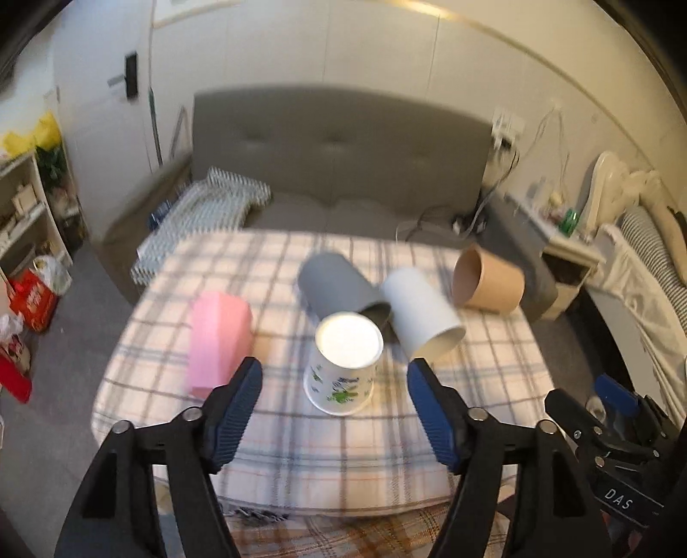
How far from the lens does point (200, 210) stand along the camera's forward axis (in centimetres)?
72.9

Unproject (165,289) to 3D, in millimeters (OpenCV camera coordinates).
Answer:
(-234, -6, 316)

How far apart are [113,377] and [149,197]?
2.417 feet

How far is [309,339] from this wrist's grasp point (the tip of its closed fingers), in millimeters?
164

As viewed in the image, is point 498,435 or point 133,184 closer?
point 498,435

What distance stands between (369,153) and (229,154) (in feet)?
1.679

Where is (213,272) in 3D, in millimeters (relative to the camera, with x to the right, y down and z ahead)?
(-173, -31, 351)

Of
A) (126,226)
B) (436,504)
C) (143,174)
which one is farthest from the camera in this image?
(143,174)

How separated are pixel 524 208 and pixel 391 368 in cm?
101.9

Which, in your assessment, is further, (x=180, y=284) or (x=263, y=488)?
(x=180, y=284)

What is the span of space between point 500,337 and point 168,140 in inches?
52.21

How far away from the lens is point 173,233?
0.671m

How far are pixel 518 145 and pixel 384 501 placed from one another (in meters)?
1.267

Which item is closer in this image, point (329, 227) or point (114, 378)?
point (114, 378)

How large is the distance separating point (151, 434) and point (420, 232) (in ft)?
2.960

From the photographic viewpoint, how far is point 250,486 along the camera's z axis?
0.568 ft

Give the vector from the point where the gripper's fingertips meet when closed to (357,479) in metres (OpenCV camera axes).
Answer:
(0.021, 0.126, 0.058)

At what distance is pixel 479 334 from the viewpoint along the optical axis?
318mm

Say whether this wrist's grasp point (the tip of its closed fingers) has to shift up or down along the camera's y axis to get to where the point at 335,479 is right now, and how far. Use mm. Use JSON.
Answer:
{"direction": "down", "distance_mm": 125}

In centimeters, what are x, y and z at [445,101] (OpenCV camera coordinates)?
(41.7, -72.3, 73.0)

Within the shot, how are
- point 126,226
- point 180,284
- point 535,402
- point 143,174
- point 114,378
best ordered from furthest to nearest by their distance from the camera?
point 143,174 → point 126,226 → point 180,284 → point 535,402 → point 114,378

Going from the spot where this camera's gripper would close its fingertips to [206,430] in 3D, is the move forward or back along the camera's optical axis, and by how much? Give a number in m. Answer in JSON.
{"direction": "back", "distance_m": 0.062}

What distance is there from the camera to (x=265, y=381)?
9.81 inches

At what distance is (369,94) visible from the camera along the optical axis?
69.0cm

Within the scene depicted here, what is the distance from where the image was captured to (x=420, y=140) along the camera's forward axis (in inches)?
30.29

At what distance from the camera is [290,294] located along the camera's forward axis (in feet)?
1.106

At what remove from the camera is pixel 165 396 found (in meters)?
0.217
